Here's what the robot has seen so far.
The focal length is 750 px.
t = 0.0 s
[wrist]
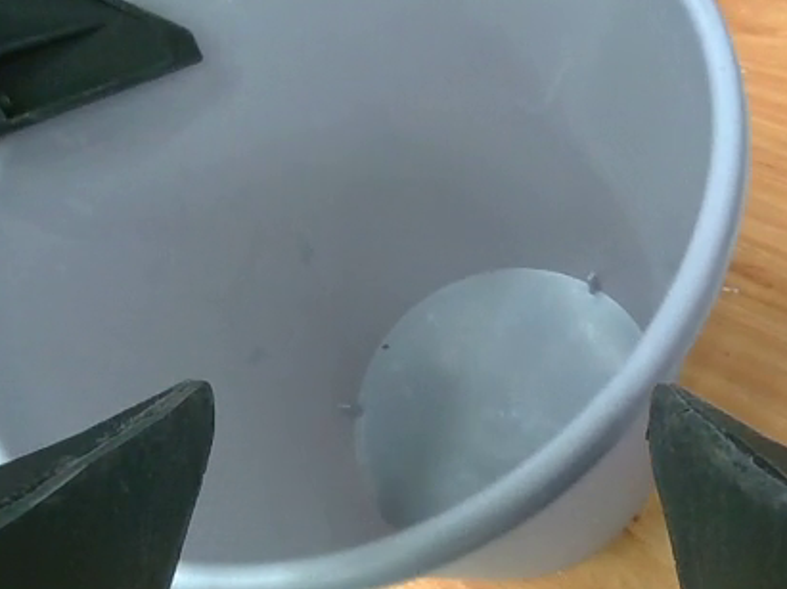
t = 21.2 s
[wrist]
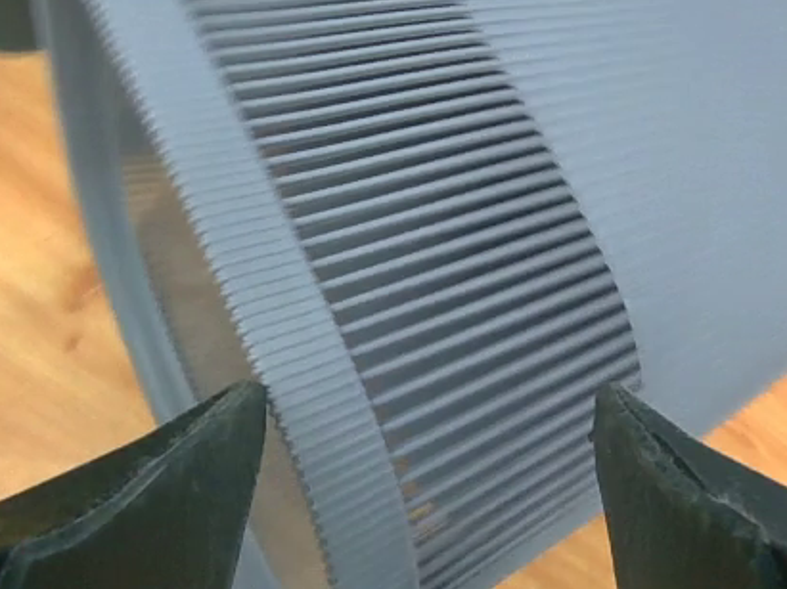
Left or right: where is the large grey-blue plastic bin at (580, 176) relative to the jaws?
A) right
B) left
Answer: A
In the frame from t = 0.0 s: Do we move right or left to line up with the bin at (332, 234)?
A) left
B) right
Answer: A
